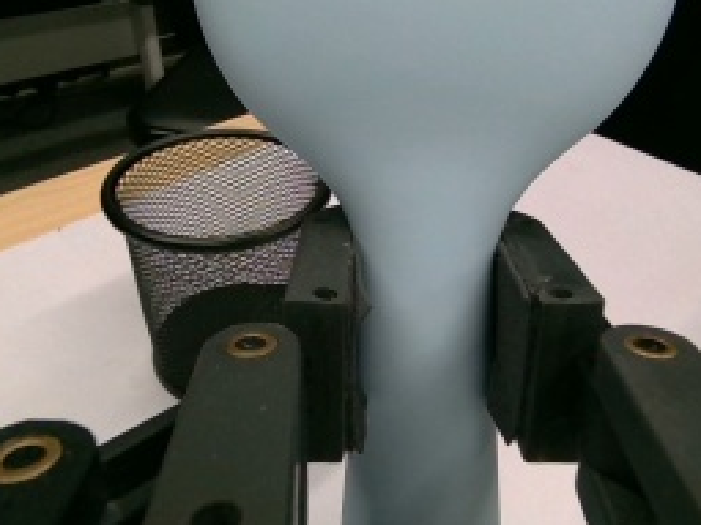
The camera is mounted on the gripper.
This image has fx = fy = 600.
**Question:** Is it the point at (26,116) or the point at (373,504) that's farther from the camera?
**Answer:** the point at (26,116)

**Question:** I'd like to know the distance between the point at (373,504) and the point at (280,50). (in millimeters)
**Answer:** about 73 mm

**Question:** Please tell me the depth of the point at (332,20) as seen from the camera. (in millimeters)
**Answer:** about 74 mm

